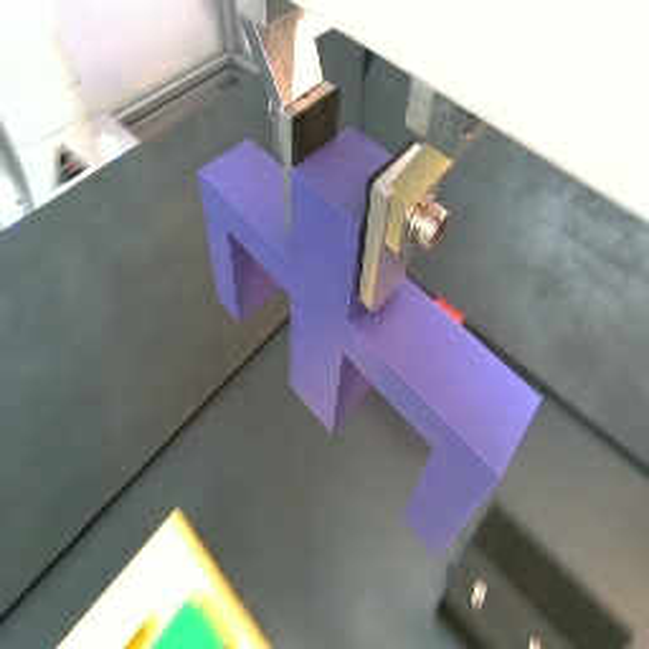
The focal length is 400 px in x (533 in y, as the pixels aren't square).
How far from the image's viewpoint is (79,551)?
0.374 m

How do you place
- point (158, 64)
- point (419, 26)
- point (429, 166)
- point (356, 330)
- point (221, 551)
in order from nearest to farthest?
point (419, 26) < point (429, 166) < point (356, 330) < point (221, 551) < point (158, 64)

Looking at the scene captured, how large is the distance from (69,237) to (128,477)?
0.184 meters

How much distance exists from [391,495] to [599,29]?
1.254ft

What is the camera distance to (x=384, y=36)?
80 mm

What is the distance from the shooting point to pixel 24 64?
1.278ft

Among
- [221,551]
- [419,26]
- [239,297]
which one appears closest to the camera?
[419,26]

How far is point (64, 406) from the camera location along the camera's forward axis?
1.200 ft

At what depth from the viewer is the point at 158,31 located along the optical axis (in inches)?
31.74

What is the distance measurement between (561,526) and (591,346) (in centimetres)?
15.2

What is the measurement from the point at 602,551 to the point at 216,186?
426 millimetres

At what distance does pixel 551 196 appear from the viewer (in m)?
0.454

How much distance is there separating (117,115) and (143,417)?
0.560m

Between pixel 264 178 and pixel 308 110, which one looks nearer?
pixel 308 110

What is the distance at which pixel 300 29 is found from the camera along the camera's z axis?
128 millimetres

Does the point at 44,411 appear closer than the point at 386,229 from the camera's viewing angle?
No

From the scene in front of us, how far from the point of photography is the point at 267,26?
0.119 metres

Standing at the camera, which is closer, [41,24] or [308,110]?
[308,110]

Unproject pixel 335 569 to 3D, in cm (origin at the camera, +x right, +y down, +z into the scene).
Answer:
(1.8, 16.9, 36.8)

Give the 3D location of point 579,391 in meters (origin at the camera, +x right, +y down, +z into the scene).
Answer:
(0.291, 0.053, 0.435)

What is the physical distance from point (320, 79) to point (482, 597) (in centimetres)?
35.2

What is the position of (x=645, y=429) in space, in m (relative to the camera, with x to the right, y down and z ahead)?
(0.340, 0.080, 0.407)

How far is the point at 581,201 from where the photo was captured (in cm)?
43.9
